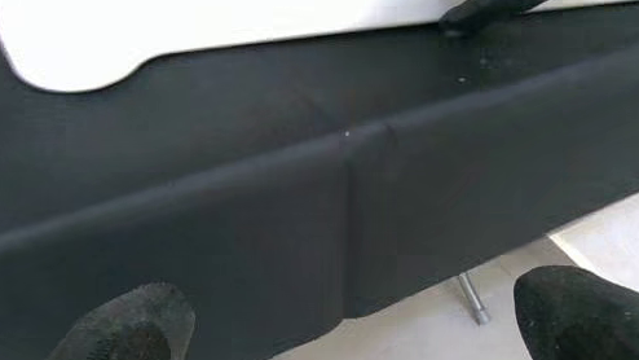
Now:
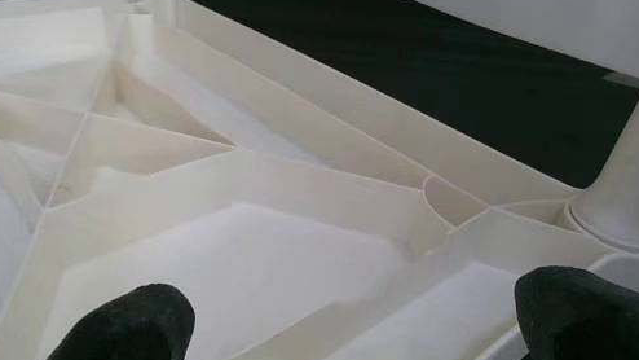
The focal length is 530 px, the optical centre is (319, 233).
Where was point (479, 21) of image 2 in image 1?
out of view
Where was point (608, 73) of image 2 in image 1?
out of view
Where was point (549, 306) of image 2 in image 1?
on the gripper
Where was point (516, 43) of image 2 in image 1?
out of view
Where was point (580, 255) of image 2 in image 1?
out of view
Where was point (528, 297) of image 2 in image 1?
on the gripper
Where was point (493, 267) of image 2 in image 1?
out of view
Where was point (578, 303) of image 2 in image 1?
on the gripper
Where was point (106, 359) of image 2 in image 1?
on the gripper
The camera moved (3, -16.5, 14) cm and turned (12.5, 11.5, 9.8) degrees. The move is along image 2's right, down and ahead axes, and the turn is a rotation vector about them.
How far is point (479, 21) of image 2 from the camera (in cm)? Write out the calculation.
Same point in image 1: out of view, so can't triangulate
Depth by eye: about 72.7 cm
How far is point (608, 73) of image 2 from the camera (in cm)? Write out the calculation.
Same point in image 1: out of view, so can't triangulate
Depth by eye: about 62.4 cm
